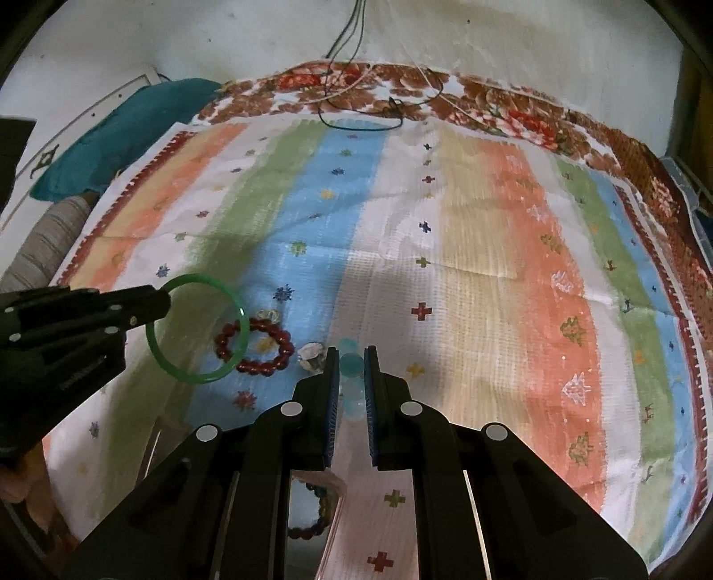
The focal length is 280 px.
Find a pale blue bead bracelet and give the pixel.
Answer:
(350, 364)

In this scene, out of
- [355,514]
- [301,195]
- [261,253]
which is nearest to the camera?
[355,514]

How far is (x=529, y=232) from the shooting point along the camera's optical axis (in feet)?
1.044

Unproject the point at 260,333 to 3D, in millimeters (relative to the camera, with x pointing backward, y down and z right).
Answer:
(-252, 40, -92)

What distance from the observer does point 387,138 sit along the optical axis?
0.456 meters

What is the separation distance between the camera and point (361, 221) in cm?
32.5

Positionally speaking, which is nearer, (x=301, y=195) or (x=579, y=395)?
(x=579, y=395)

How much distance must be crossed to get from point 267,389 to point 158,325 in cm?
15.7

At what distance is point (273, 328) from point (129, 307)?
0.512 feet

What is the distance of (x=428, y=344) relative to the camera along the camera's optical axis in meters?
0.237

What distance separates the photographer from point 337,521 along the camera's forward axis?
15.4 cm

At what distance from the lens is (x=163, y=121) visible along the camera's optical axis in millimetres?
533

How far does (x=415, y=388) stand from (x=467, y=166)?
14.82 inches

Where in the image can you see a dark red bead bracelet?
(268, 364)

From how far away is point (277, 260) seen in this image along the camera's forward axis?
300 millimetres

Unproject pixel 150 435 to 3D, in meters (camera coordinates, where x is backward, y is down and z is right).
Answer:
(-0.181, 0.138, -0.197)

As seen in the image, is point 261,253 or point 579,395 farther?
point 261,253

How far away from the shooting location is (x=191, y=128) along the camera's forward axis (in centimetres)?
58.4

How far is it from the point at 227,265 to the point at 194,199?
18.7 cm
